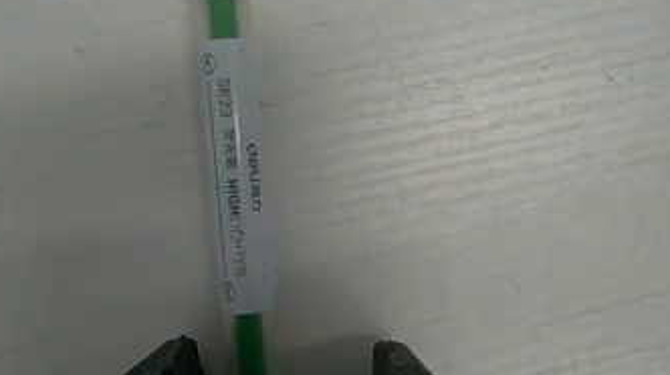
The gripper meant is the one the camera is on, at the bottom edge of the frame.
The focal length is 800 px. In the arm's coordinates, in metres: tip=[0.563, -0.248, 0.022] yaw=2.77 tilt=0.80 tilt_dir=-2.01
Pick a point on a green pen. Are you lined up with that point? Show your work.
Green pen: at (231, 164)
Where the gripper would land, going straight down: (282, 355)
Gap right in the image: about -0.010 m
Gap up in the image: about 0.036 m
Image right, in the arm's axes = (cos(yaw), sin(yaw)) = (cos(2.77), sin(2.77)) = (-0.932, 0.363)
Image up, in the arm's axes = (-sin(yaw), cos(yaw)) = (-0.363, -0.932)
Move = gap right * image right + gap up * image up = -0.010 * (-0.932, 0.363) + 0.036 * (-0.363, -0.932) = (-0.004, -0.037) m
Goal = tip + move = (0.563, -0.248) + (-0.004, -0.037) = (0.559, -0.285) m
Distance to move = sqrt((-0.004)^2 + (-0.037)^2) = 0.037 m
Lined up (within 0.02 m)? 0.037 >= 0.02, so no
